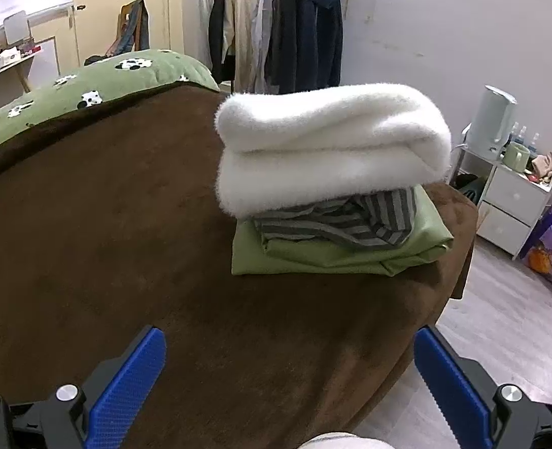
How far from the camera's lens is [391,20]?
117.8 cm

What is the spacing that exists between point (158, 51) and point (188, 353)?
115.2cm

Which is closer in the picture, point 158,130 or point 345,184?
point 345,184

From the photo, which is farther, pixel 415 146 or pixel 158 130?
pixel 158 130

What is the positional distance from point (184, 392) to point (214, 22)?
1611mm

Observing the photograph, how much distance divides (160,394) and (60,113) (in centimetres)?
85.4

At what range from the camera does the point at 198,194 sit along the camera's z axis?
0.523 m

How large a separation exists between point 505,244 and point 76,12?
114.82 inches

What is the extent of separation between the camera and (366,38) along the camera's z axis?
1.319 m

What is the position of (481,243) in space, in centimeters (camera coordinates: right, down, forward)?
(84.8, 6.7, 108.6)

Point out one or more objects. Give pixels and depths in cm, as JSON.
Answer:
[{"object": "striped garment", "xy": [350, 220], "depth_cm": 36.6}]

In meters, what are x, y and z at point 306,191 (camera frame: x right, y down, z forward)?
(0.030, -0.032, 0.300)

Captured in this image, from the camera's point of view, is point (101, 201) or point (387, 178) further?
point (101, 201)

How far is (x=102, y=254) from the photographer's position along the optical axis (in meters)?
0.413

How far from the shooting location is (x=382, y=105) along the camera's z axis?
0.275 meters

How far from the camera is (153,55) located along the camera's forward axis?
0.969 m

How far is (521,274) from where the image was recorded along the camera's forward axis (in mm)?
952

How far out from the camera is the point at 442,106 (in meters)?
1.236
